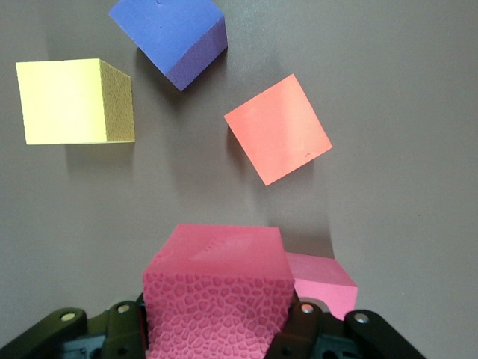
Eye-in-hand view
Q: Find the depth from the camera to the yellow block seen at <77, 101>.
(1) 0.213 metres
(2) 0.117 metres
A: (1)
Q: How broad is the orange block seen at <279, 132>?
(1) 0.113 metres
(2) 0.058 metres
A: (2)
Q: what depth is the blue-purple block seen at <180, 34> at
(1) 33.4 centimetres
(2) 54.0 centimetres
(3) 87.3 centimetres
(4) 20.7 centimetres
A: (4)
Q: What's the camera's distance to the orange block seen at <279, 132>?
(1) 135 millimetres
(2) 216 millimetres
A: (2)
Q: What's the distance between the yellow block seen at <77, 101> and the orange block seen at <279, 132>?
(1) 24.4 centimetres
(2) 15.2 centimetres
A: (2)
